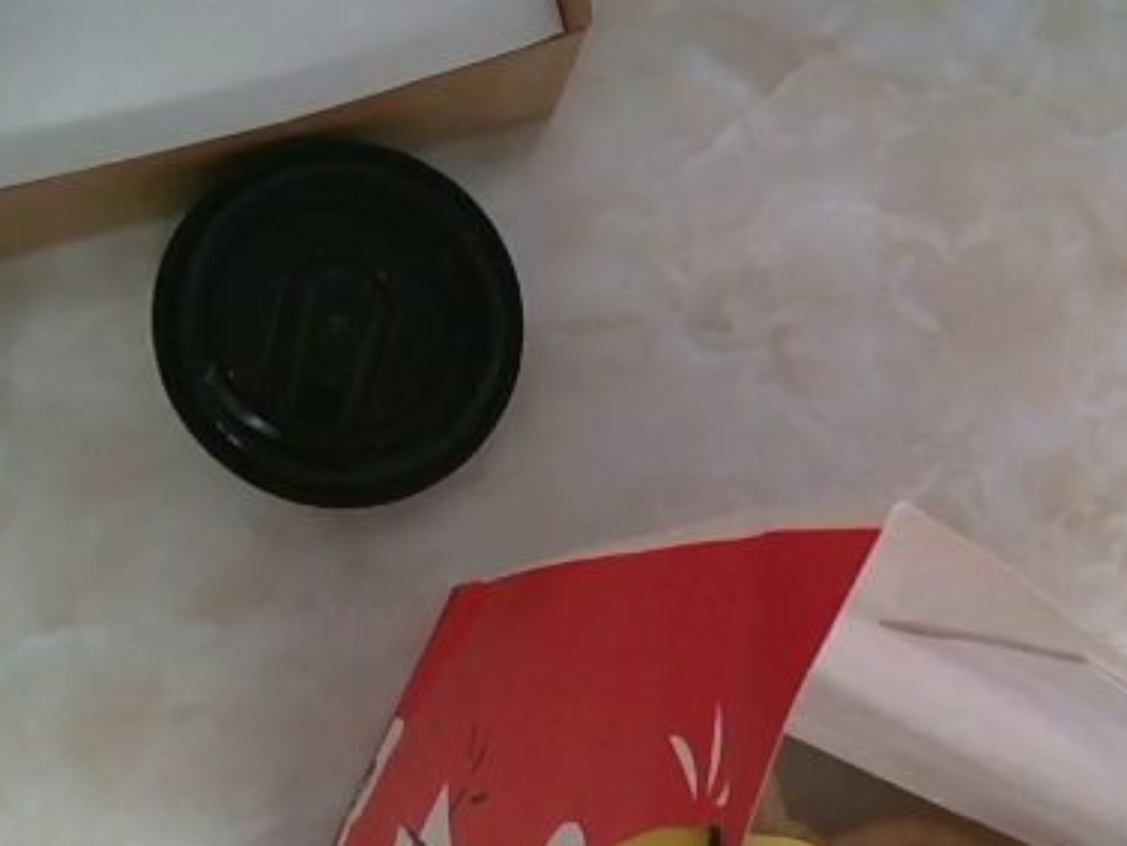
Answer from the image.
To grasp the black lid located at <339, 300>, the gripper must open about 8.8 centimetres.
The picture puts the black lid located at <339, 300> at a depth of 30.2 centimetres.
